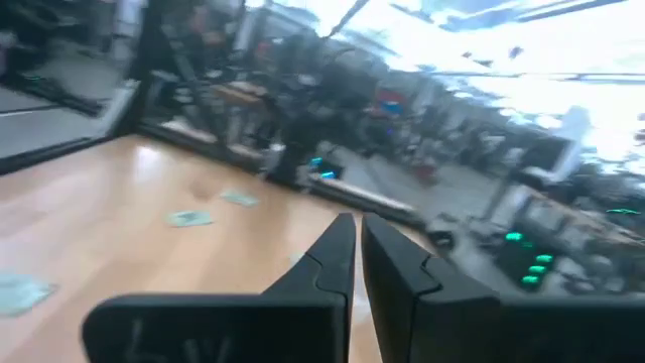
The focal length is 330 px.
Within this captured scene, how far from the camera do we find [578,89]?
11.574 ft

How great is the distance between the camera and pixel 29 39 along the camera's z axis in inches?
25.18

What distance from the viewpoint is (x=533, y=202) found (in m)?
3.533

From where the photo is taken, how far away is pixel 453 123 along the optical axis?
4128 mm

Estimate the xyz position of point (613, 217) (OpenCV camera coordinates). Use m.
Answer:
(2.741, 0.332, 3.039)

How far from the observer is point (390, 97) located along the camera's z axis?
4.181 meters

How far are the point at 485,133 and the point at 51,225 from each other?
4.371 meters

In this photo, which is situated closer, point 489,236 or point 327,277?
point 327,277

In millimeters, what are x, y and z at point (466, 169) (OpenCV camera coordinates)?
(1843, -153, 4147)

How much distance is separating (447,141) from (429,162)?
35.0 cm

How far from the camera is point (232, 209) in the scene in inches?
21.83

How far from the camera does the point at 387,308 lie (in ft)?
0.254

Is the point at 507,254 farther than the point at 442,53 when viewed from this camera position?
No

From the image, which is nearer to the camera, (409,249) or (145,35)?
(409,249)

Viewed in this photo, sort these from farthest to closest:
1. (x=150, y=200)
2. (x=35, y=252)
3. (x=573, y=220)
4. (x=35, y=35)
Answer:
(x=573, y=220), (x=35, y=35), (x=150, y=200), (x=35, y=252)

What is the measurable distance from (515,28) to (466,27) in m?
0.543

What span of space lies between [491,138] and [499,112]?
32.1 centimetres

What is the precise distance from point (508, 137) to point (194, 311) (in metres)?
4.505

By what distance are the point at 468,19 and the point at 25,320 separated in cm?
455.1

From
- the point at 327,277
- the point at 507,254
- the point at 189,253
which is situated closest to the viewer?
the point at 327,277

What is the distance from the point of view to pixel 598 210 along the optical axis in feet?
10.672

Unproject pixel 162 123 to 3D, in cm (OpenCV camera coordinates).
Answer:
(-37.2, -13.7, 76.4)

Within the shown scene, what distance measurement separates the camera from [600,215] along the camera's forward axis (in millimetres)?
3076
